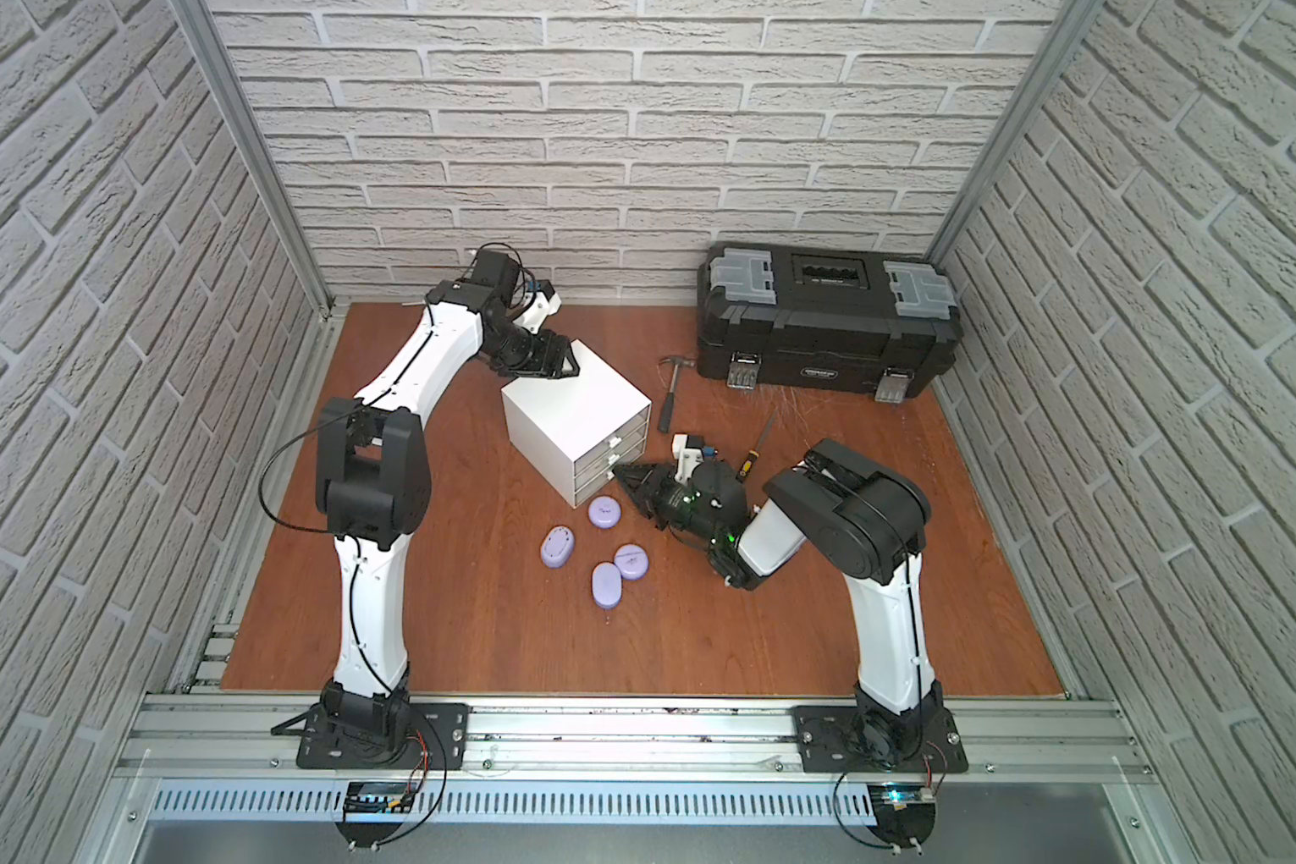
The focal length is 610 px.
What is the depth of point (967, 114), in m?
0.959
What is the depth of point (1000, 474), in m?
0.991
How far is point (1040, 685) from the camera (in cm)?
80.3
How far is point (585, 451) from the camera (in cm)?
85.1
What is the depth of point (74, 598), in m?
0.662
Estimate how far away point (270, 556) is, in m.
0.906
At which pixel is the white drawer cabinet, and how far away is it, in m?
(580, 430), 0.871 m
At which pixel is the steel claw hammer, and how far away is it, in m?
(675, 363), 1.120 m
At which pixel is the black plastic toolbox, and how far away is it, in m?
(880, 325), 0.966 m
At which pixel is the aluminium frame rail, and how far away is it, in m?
(512, 737), 0.766 m
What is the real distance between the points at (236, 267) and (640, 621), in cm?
81.1
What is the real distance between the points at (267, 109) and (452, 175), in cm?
29.3
